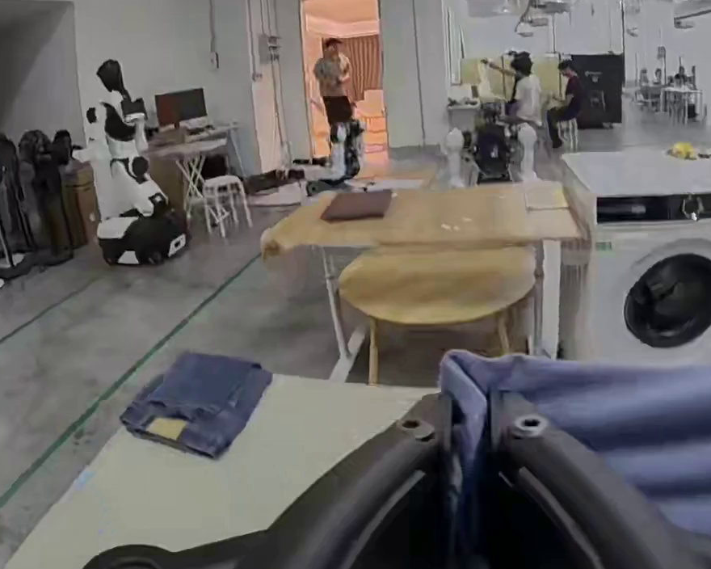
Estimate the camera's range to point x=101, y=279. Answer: about 3.26 metres
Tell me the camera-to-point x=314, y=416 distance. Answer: about 0.89 metres
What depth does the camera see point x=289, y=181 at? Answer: about 5.46 metres
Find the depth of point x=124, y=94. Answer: about 3.02 metres
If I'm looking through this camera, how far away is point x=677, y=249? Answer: about 1.07 metres
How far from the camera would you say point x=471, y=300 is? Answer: about 1.52 metres
